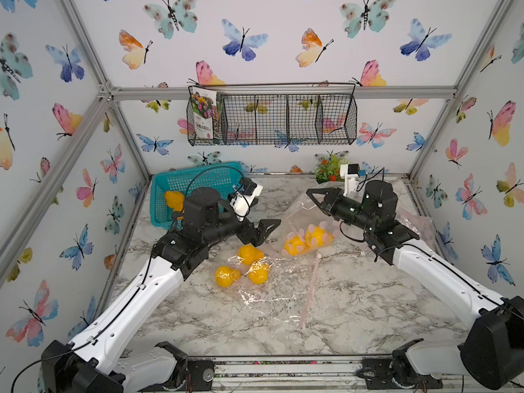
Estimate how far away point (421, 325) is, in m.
0.842
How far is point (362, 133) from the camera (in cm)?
112.0
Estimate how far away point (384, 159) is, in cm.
118.7
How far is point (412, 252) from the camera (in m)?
0.543
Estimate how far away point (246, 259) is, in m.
0.903
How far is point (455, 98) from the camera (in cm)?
95.5
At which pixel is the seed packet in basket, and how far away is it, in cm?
(203, 108), 90.8 cm
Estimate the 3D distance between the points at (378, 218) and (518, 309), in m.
0.262
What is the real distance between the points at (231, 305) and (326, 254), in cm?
37.3
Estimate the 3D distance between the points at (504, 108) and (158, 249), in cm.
97.4
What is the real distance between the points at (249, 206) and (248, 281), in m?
0.324
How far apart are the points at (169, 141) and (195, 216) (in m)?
0.726
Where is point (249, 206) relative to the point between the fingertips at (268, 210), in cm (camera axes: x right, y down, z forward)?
-5.0, -1.0, 1.5
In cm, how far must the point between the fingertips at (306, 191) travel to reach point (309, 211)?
6.0
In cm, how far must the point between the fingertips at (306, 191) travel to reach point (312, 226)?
11.9
